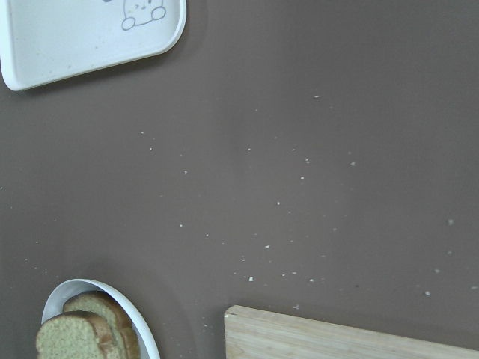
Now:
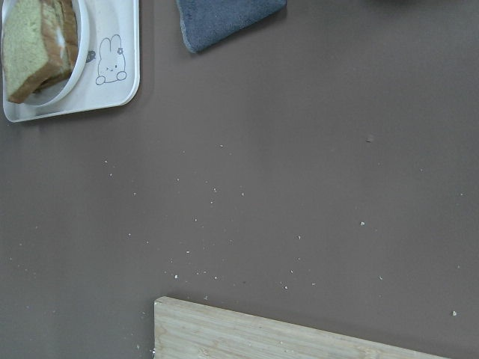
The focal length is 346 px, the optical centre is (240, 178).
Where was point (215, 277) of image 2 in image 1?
[311, 280]
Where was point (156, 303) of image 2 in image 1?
[228, 315]
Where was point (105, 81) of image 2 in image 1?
[135, 23]
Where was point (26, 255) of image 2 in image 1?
[44, 254]
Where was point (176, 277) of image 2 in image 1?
[251, 279]
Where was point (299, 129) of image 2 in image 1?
[449, 63]
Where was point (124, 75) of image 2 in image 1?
[162, 11]
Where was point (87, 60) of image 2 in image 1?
[107, 1]
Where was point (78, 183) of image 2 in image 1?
[105, 162]
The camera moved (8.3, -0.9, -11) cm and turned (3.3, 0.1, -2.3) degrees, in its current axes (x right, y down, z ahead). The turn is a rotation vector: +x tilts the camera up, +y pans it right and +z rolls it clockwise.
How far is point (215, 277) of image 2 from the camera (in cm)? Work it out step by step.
Same point in image 1: (311, 280)
Lens distortion: small
With the camera's turn undone = (311, 280) rotated by (-3.3, -0.1, 2.3) degrees = (307, 305)
Disparity in x = 307 - 215 = 92 px
Pixels from centre = 307 - 240 = 67 px
Depth = (focal length × move right - pixels from centre × move ahead) / disparity = (346 × 8.3 - 67 × (-11)) / 92 = (2871.8 - (-737)) / 92 = 3608.8 / 92 = 39.2 cm
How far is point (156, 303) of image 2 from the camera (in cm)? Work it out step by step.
Same point in image 1: (228, 315)
Lens distortion: small
With the camera's turn undone = (228, 315) rotated by (-3.3, -0.1, 2.3) degrees = (221, 338)
Disparity in x = 221 - 156 = 65 px
Pixels from centre = 221 - 240 = -19 px
Depth = (focal length × move right - pixels from centre × move ahead) / disparity = (346 × 8.3 - (-19) × (-11)) / 65 = (2871.8 - 209) / 65 = 2662.8 / 65 = 41.0 cm
